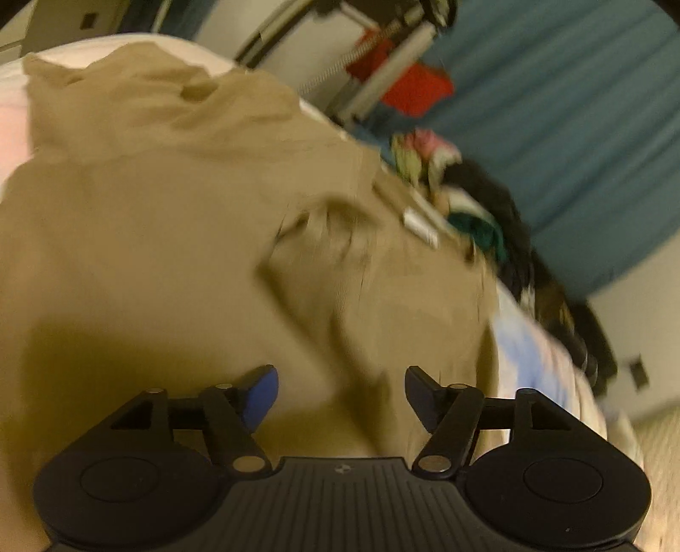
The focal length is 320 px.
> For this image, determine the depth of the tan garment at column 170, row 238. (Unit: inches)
6.0 inches
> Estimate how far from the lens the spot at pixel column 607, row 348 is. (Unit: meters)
1.206 meters
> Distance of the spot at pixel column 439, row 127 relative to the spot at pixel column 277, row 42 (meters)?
0.799 meters
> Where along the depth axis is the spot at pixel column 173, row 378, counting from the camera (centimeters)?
12.1 centimeters
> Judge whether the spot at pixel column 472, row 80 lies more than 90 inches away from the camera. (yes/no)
no
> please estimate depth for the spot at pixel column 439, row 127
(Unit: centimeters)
120.4 centimeters
